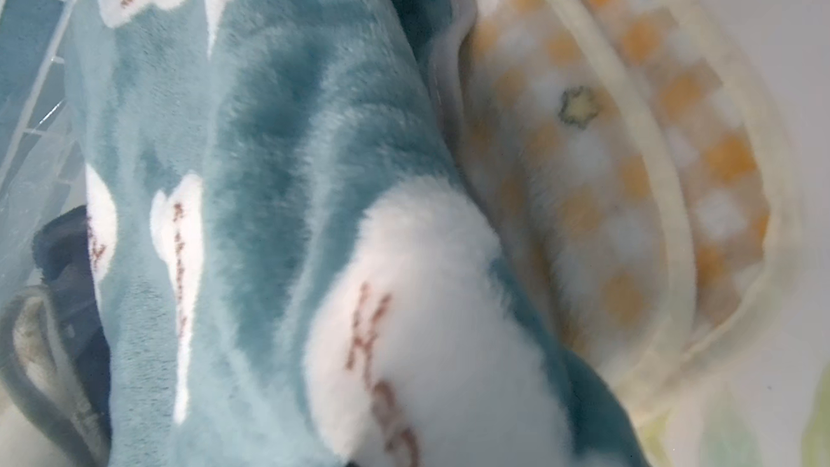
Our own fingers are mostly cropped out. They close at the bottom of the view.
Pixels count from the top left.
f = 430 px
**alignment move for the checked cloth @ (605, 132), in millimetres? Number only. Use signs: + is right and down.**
[43, -44]

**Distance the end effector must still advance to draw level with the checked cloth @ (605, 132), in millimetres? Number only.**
84

